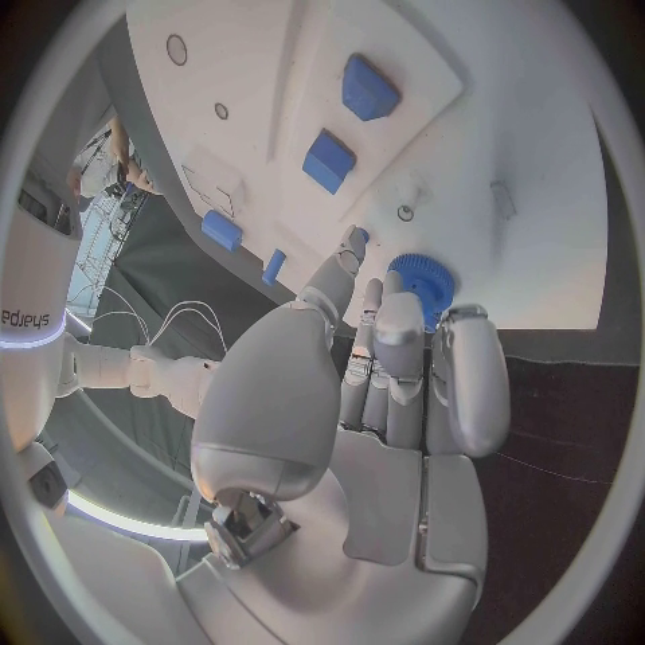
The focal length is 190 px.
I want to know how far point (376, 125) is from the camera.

About 0.060 m

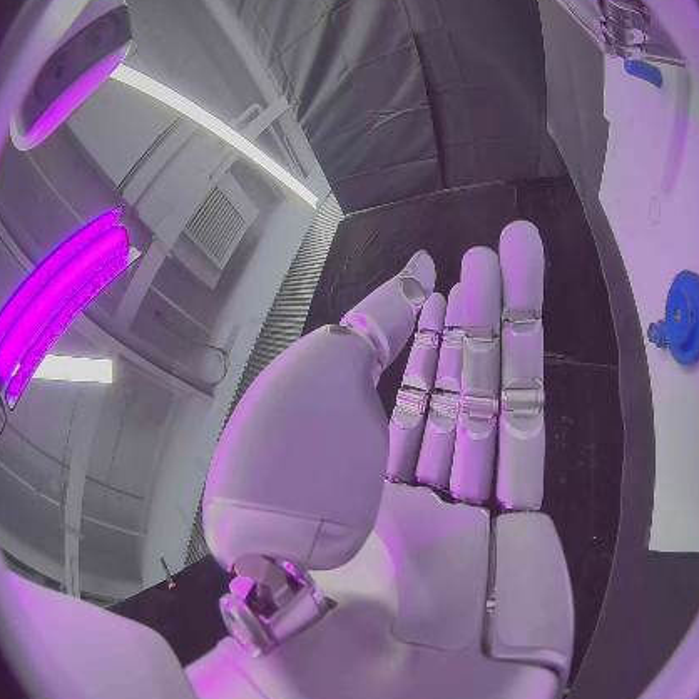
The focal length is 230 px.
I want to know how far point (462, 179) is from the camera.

About 1.023 m

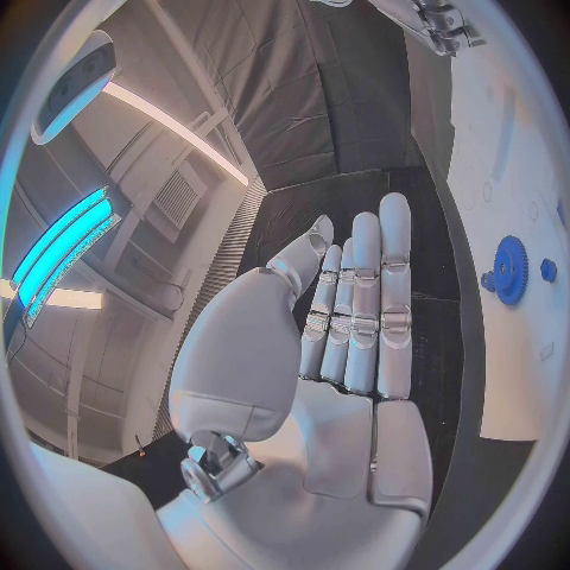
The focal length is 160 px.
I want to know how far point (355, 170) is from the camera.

About 1.086 m

